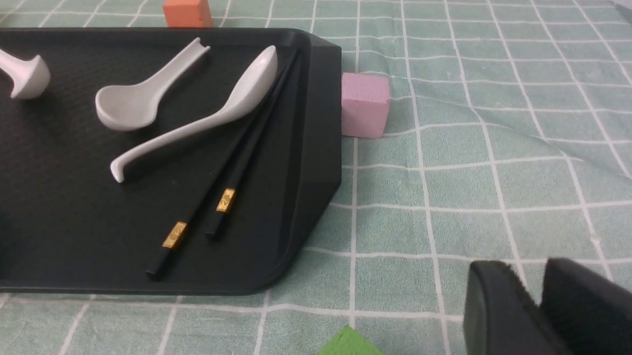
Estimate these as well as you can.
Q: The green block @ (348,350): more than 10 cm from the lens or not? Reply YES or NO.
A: YES
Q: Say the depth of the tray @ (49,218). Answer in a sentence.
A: Judging by eye, the tray @ (49,218) is 30.7 cm from the camera.
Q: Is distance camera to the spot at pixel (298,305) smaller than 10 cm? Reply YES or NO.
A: NO
